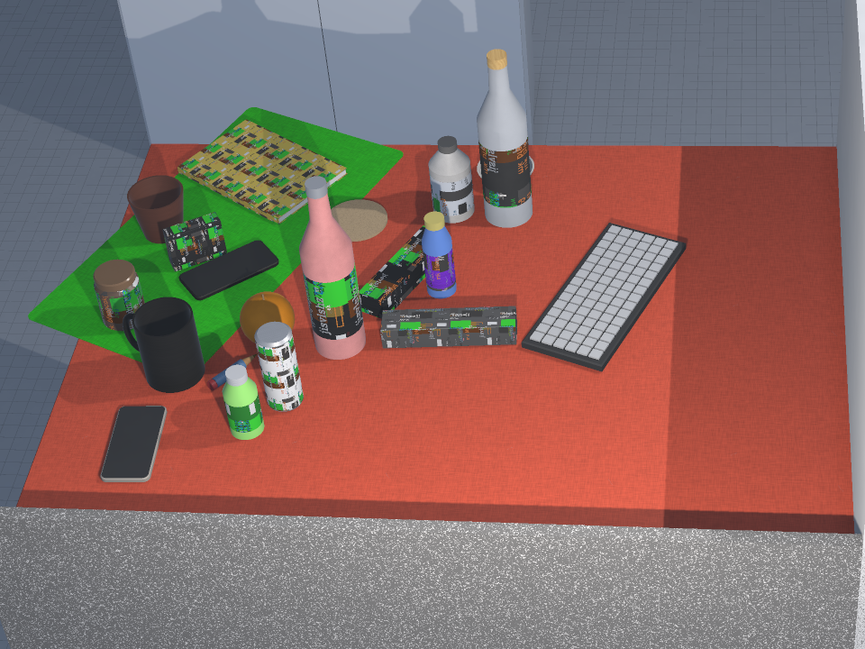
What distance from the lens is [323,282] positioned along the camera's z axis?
9.308ft

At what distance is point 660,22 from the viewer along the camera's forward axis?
473.1cm

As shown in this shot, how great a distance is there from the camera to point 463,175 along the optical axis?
3098mm

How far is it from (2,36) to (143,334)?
2309 mm

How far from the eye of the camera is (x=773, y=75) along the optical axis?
4534 mm

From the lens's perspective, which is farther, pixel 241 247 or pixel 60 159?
pixel 60 159

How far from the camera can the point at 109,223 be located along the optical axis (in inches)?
170.84

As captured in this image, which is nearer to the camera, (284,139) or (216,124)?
(284,139)

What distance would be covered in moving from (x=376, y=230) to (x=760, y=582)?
3.094ft

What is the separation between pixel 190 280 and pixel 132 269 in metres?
0.13

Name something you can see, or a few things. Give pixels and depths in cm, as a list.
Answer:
- coaster [360, 218]: 317.2 cm
- marker [222, 377]: 290.9 cm

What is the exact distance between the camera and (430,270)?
298.7 centimetres

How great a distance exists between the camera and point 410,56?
13.958ft

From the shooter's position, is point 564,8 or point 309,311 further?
point 564,8

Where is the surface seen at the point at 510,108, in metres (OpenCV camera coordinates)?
(0.117, -0.325, 3.000)

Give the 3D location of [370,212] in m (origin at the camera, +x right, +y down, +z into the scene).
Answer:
(-0.099, -0.179, 3.182)

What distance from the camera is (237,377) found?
9.071ft

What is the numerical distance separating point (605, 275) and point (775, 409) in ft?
1.20
